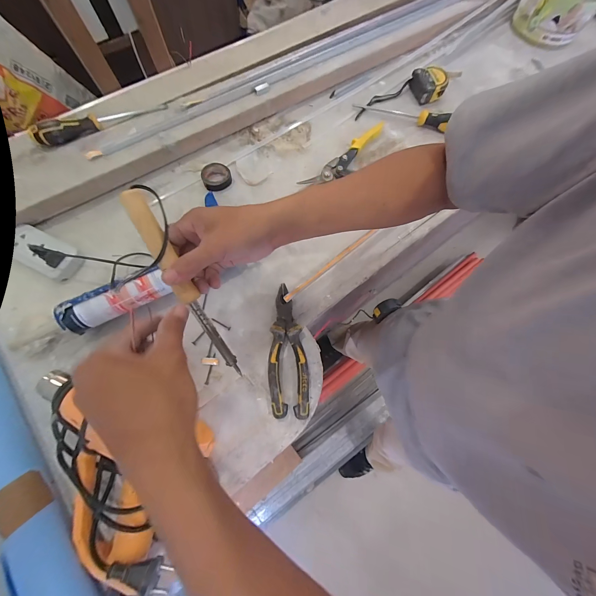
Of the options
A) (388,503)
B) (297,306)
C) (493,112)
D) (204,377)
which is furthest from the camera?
(388,503)

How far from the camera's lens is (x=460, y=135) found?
260mm

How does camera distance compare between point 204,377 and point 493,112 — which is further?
point 204,377

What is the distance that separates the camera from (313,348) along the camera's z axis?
16.41 inches

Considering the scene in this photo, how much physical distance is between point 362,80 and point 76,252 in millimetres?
664

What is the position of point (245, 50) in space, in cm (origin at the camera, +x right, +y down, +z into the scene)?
(-11.0, -52.2, 55.0)

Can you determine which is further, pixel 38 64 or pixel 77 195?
pixel 38 64

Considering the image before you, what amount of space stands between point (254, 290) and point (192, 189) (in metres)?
0.238

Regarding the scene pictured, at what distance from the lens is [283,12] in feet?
4.425

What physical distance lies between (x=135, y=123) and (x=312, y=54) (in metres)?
0.382

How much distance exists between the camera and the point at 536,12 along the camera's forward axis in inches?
23.33

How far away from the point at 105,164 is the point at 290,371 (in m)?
0.469

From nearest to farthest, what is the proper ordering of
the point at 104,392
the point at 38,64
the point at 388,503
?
the point at 104,392
the point at 38,64
the point at 388,503

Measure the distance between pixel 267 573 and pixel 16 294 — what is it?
0.525 m

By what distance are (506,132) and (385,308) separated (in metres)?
0.391

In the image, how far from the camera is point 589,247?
0.575ft

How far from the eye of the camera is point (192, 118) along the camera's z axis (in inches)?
18.84

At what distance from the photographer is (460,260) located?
1.305m

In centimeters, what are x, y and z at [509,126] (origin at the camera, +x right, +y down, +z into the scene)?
(18.4, -15.0, 22.7)

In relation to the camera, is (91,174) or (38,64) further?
(38,64)

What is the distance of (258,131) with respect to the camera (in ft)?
1.757

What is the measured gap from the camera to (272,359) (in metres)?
0.386

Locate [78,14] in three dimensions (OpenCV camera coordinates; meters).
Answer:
(-0.768, -0.995, 0.912)
